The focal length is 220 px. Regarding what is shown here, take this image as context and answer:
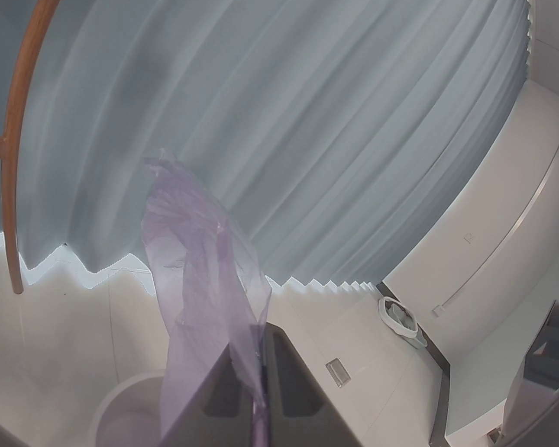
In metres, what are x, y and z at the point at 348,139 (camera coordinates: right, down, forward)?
(0.232, -0.272, 0.701)

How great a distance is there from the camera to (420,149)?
3.047 feet

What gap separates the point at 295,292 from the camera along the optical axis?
122.2cm

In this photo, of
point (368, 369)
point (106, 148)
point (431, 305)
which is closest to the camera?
point (106, 148)

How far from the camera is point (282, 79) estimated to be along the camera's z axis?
419mm

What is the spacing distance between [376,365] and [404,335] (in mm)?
748

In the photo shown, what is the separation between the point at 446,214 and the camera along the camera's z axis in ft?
6.364

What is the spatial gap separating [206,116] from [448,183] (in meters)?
1.720

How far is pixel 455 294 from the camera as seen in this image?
1.795 meters

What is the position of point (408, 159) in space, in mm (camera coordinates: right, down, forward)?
(596, -283, 942)

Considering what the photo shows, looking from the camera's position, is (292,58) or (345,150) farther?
(345,150)

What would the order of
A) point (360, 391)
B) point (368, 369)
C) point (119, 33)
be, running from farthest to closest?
point (368, 369) > point (360, 391) > point (119, 33)

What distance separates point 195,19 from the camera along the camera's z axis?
0.271m

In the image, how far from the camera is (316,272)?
1.298 metres

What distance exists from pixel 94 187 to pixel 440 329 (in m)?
2.669

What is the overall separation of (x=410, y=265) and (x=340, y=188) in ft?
6.140

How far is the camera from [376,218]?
1167 mm

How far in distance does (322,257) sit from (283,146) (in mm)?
712

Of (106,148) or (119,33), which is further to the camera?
(106,148)

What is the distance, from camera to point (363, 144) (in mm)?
718

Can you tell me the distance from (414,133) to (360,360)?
1137 mm

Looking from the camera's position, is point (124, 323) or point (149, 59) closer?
point (149, 59)

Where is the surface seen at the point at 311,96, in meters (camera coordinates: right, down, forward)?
(0.093, -0.349, 0.567)
